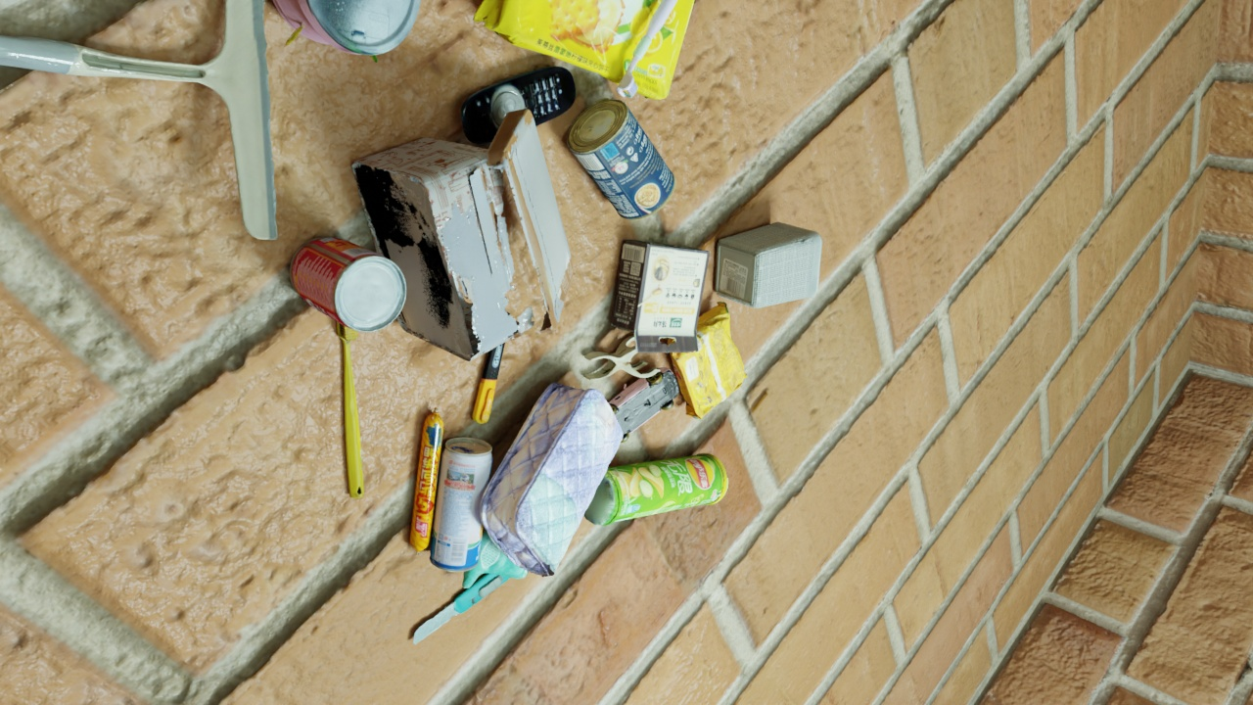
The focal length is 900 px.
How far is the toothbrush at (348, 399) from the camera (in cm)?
85.3
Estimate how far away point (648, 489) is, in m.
1.121
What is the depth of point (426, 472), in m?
0.925
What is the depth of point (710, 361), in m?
1.156
